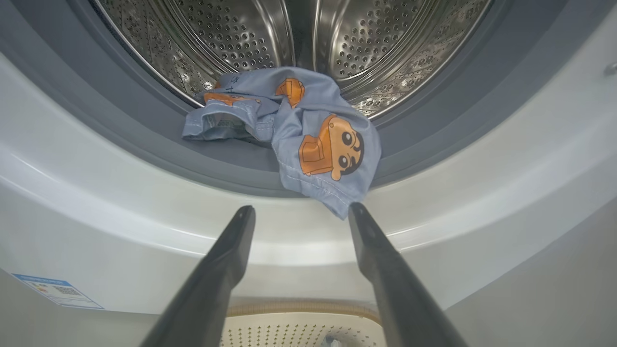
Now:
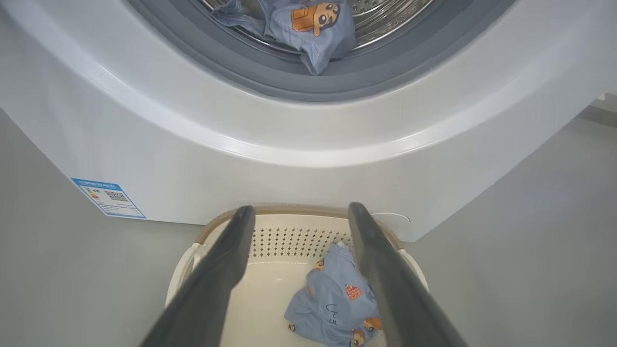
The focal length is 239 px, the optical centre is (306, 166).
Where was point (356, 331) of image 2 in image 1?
out of view
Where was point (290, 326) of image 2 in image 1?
out of view
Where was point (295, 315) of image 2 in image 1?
out of view
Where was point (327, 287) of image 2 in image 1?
out of view
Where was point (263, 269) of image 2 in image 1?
out of view
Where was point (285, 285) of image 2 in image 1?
out of view
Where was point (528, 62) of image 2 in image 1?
[497, 214]
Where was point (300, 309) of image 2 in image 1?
out of view
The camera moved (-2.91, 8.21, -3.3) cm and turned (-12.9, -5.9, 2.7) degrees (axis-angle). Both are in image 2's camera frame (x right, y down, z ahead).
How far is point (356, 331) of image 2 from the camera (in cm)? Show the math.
Same point in image 1: out of view, so can't triangulate
Depth ≈ 32.5 cm
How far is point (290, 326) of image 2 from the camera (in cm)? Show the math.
Same point in image 1: out of view, so can't triangulate
Depth ≈ 37.0 cm
